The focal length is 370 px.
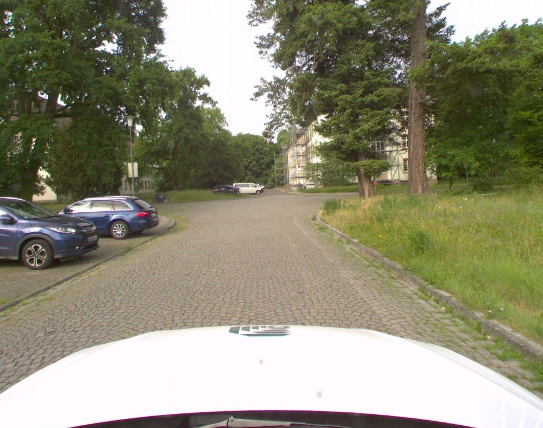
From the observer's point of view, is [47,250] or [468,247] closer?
[468,247]

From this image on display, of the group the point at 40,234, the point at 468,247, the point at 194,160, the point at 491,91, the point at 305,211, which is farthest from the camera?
the point at 194,160

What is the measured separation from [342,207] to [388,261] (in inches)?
390

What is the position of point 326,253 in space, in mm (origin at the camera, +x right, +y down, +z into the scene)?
(1180, 834, 8241)

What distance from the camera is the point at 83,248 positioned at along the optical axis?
27.8ft

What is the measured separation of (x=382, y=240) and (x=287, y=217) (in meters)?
8.87

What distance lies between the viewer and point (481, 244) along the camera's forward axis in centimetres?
628

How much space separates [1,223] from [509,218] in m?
11.4

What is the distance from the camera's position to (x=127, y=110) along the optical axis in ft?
118

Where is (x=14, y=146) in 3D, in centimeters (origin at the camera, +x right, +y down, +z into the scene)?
(-1705, -446, 2357)

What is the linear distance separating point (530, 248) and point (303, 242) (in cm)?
477

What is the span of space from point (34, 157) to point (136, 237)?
55.2 ft

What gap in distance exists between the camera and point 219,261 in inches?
305

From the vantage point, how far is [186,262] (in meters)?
7.80

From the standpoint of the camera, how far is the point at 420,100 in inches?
748

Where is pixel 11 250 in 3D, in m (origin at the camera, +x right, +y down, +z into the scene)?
(-5.63, 0.76, 7.85)

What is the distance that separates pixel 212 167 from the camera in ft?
250

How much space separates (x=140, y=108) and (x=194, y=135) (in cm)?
3866

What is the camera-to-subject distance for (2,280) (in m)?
7.11

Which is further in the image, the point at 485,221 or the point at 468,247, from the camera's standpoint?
the point at 485,221

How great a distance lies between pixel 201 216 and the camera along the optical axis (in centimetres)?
2054

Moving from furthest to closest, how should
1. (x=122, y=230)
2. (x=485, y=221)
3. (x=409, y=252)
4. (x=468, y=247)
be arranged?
(x=122, y=230)
(x=485, y=221)
(x=409, y=252)
(x=468, y=247)

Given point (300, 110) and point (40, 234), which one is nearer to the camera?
point (40, 234)
